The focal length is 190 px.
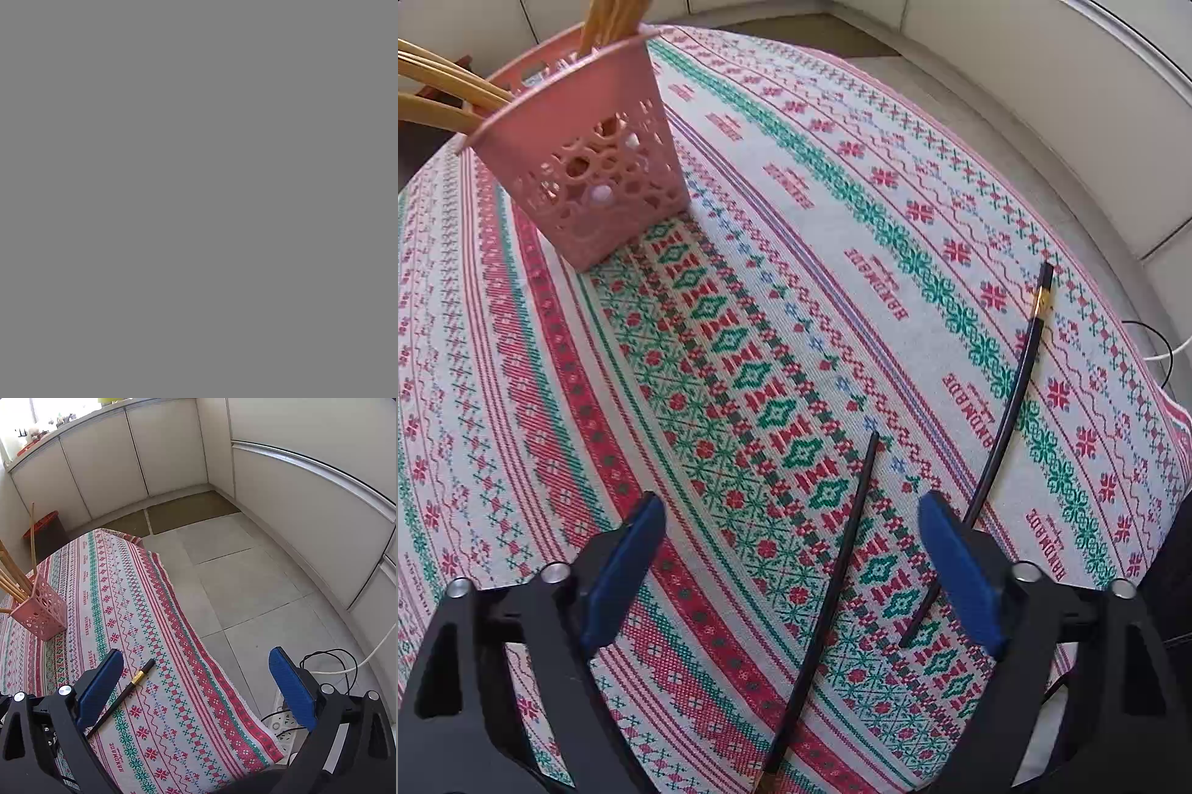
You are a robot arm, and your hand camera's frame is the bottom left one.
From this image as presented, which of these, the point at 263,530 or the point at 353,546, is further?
the point at 263,530

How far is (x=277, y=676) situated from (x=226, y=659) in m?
0.405

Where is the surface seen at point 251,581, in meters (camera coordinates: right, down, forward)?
(0.185, -0.052, 0.636)

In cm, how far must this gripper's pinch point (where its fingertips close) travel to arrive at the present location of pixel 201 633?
41.7

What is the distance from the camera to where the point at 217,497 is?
3.618ft

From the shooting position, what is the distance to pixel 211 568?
0.697 meters

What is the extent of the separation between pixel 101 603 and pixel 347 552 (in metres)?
0.566

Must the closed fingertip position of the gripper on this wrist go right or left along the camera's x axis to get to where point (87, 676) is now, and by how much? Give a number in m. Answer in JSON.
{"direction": "left", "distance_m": 0.056}

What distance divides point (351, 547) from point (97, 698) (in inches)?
20.68

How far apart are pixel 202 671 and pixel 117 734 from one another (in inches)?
5.57

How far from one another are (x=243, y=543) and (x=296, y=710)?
76.9 cm

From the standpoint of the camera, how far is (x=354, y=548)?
12.71 inches

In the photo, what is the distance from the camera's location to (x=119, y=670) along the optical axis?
0.097m

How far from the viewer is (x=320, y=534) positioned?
0.430 meters

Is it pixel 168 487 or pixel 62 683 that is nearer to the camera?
pixel 62 683

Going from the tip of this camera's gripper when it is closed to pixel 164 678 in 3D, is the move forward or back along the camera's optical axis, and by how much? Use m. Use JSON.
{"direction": "forward", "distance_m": 0.084}

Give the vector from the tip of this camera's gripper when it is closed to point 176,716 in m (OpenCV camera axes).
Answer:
(-0.025, 0.098, 0.053)

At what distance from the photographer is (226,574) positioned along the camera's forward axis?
0.672m

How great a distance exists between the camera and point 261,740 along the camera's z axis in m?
0.156

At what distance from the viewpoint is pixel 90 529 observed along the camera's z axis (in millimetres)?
1085

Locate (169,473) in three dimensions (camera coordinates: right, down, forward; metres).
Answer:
(-0.179, -0.771, 0.987)

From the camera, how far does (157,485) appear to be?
1030 mm

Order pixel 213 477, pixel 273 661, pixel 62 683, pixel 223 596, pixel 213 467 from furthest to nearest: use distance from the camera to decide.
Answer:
pixel 213 477, pixel 213 467, pixel 223 596, pixel 62 683, pixel 273 661

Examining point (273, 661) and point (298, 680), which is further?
point (273, 661)

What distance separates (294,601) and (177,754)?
0.553 m

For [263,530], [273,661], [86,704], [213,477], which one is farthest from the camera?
[213,477]

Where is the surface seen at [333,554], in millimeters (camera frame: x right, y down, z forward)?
(370, -114, 407)
